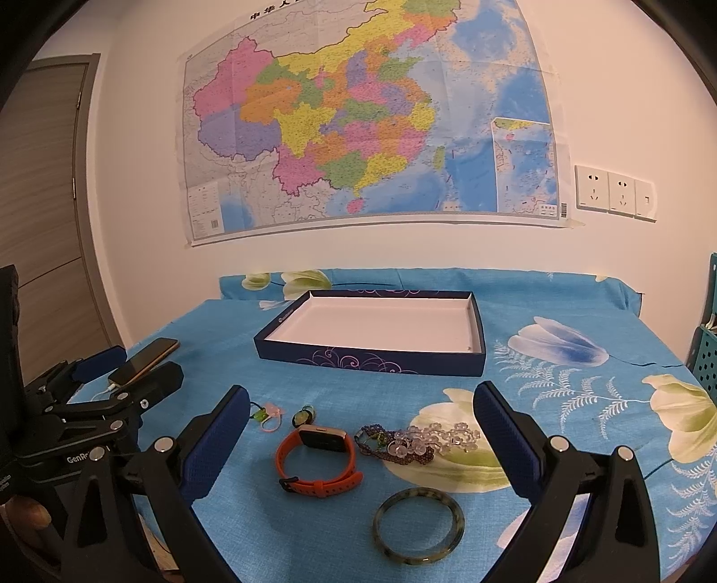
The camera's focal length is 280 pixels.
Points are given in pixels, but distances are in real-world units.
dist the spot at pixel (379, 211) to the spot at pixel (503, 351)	34.7 cm
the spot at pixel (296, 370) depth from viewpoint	33.5 cm
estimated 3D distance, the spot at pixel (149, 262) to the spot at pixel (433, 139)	97.4 cm
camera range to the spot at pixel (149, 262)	77.2 cm
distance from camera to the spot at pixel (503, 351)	31.6 cm
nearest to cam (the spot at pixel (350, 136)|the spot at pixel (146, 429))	The spot at pixel (146, 429)
